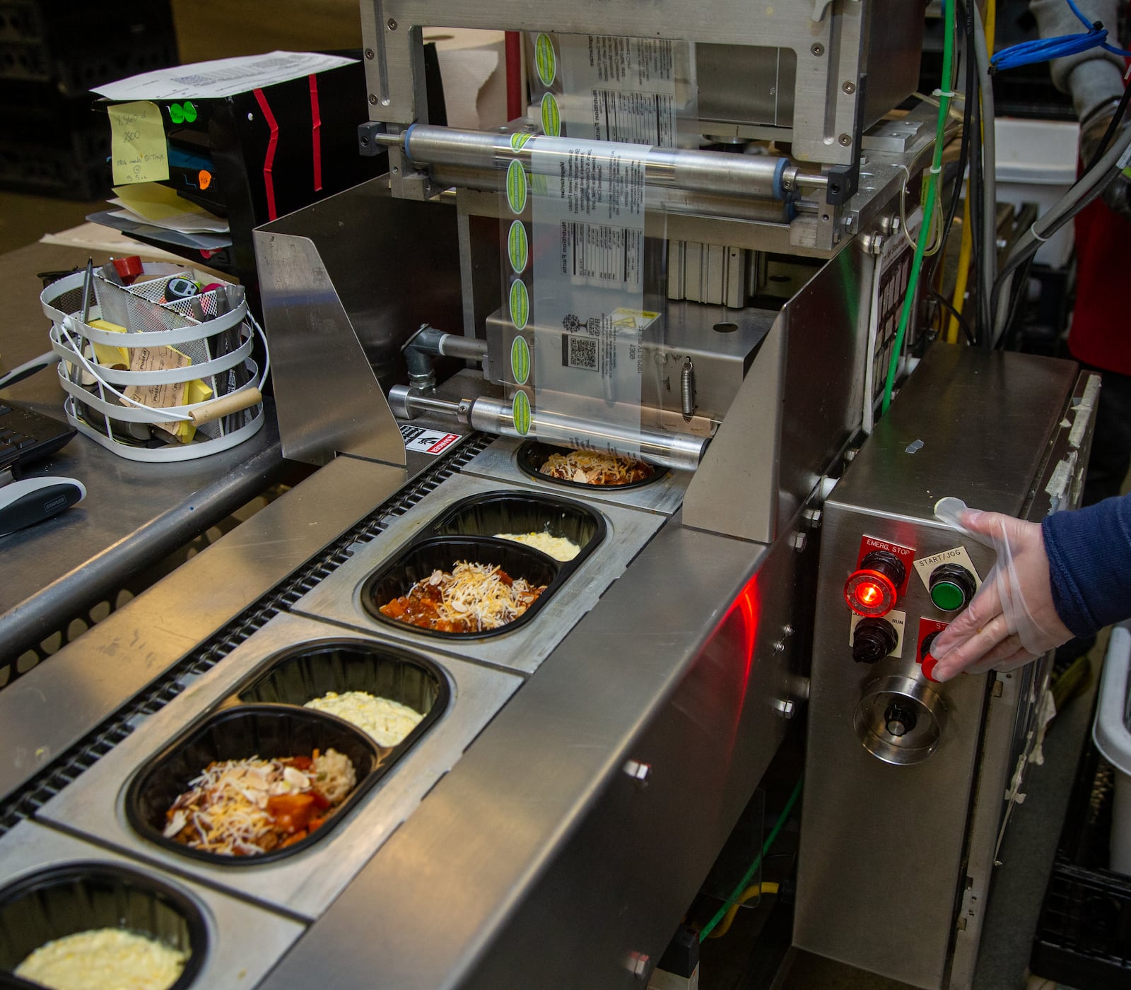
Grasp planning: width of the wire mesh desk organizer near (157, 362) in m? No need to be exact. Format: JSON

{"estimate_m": 0.2}

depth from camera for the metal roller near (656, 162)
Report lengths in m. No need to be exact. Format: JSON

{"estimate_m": 1.2}

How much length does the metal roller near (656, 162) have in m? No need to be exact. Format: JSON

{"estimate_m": 0.3}

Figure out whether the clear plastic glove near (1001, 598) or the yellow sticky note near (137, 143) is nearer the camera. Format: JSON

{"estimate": "clear plastic glove"}

